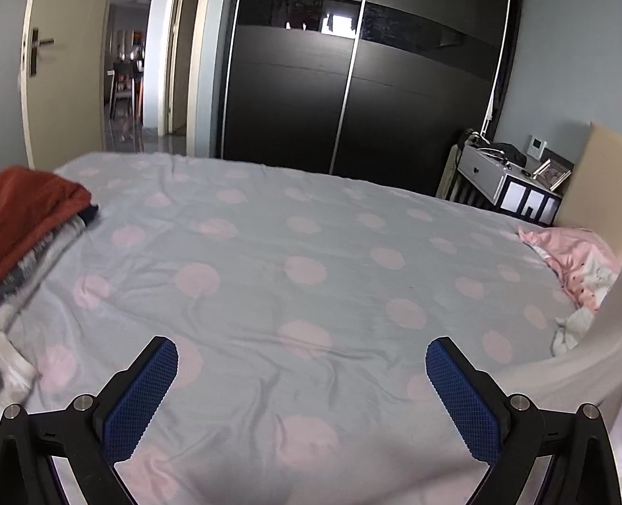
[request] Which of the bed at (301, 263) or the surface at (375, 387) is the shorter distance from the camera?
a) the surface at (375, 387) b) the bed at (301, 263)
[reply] a
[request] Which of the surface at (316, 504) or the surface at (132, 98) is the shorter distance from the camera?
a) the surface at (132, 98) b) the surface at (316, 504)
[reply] b
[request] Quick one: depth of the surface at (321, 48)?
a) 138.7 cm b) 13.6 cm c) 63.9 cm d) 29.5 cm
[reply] a
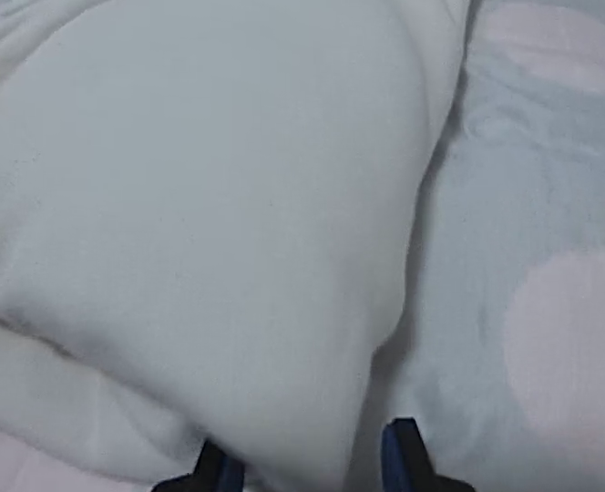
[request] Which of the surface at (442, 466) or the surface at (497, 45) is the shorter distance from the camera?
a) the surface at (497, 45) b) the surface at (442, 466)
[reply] b
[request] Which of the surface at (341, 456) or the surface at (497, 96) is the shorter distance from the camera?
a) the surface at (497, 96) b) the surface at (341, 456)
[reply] b
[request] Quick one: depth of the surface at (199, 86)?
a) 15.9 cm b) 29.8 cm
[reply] a
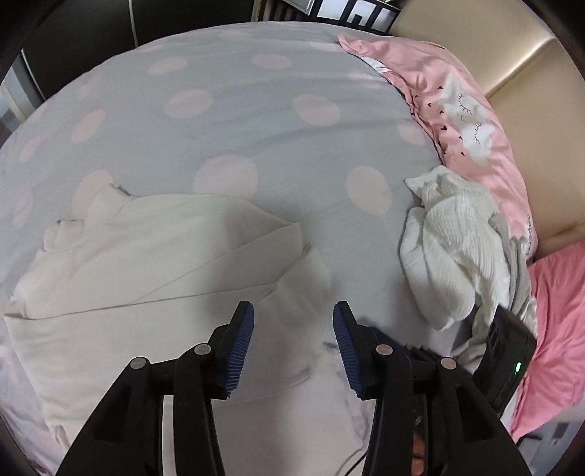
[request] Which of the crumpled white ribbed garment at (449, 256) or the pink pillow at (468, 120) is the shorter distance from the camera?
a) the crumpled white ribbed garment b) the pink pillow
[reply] a
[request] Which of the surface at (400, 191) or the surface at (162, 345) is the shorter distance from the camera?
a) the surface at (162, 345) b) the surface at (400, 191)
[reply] a
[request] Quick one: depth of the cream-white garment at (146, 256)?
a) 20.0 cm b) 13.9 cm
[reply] a
